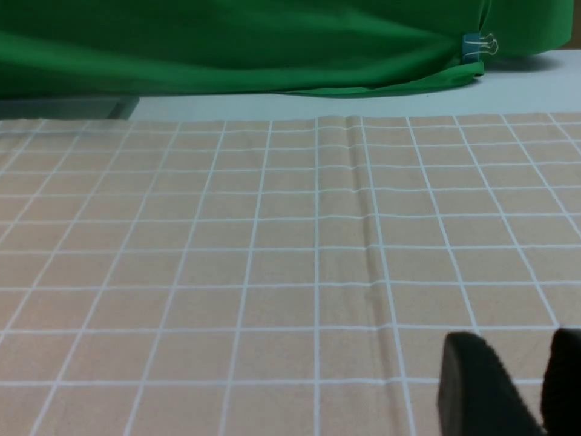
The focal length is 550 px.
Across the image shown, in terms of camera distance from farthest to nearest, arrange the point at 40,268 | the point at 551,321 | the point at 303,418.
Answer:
the point at 40,268 → the point at 551,321 → the point at 303,418

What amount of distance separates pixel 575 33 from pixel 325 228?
0.460 metres

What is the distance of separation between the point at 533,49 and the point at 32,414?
0.562 m

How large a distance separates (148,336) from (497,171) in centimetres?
29.7

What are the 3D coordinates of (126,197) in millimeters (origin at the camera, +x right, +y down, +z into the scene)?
(-134, -17, 456)

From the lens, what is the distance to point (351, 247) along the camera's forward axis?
0.374 metres

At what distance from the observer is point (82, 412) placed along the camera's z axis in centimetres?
28.0

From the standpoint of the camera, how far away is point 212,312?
0.333 metres

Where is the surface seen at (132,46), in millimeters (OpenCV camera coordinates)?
(-166, -181, 595)

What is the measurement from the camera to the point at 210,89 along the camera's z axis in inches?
24.39

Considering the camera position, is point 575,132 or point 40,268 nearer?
point 40,268

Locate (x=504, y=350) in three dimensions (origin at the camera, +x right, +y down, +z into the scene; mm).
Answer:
(114, 71, 287)

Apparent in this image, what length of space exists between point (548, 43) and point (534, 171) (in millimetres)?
215

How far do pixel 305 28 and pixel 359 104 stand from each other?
0.313 feet

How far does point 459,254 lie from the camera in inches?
14.09

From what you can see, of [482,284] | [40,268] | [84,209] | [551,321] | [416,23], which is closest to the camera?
[551,321]

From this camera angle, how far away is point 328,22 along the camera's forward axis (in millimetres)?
566

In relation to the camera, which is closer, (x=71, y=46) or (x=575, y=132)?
(x=575, y=132)

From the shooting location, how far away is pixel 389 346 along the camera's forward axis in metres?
0.297

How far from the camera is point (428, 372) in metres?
0.280

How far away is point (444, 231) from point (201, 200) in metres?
0.190

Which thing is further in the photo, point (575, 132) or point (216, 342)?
point (575, 132)

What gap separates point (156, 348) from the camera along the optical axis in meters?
0.312
